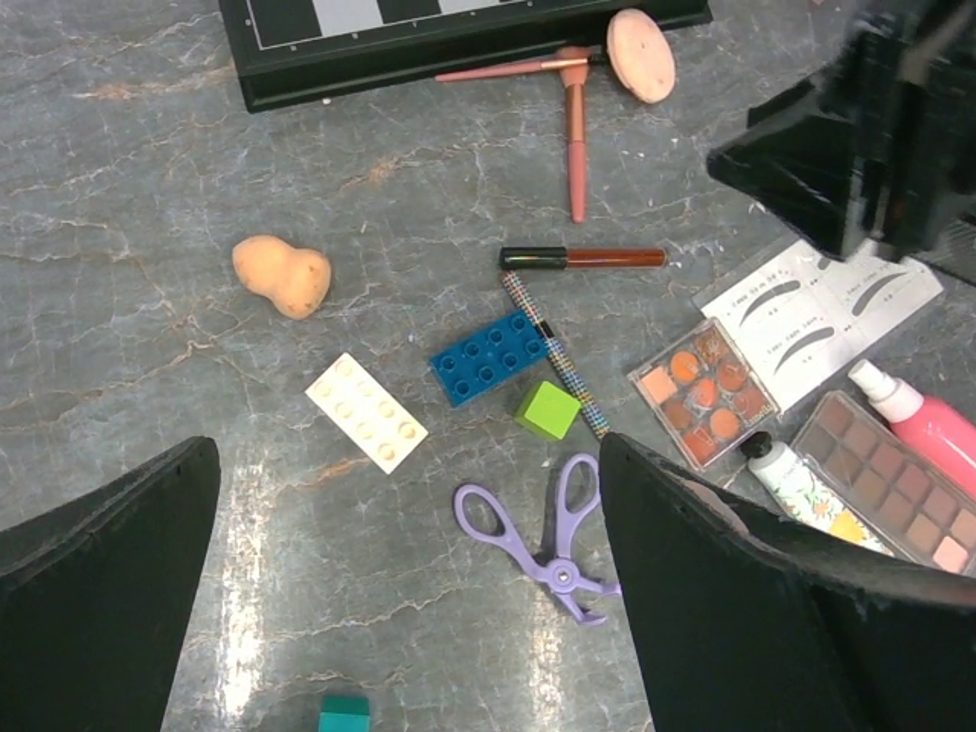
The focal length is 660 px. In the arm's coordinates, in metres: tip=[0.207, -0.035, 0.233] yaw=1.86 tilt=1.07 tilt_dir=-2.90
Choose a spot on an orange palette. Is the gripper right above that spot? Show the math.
Orange palette: at (702, 392)
Spot straight below the gripper: (372, 476)
Gap right in the image ≈ 0.197 m
Gap up in the image ≈ 0.049 m
Image right, in the arm's axes = (cos(yaw), sin(yaw)) = (cos(1.86), sin(1.86)) = (-0.285, 0.958)
Image up, in the arm's axes = (-sin(yaw), cos(yaw)) = (-0.958, -0.285)
Move = gap right * image right + gap up * image up = 0.197 * (-0.285, 0.958) + 0.049 * (-0.958, -0.285) = (-0.103, 0.175) m
Goal = tip + move = (0.207, -0.035) + (-0.103, 0.175) = (0.104, 0.140) m
Distance to move = sqrt((-0.103)^2 + 0.175^2) = 0.203 m
Lined up (within 0.02 m)? 0.203 >= 0.02, so no
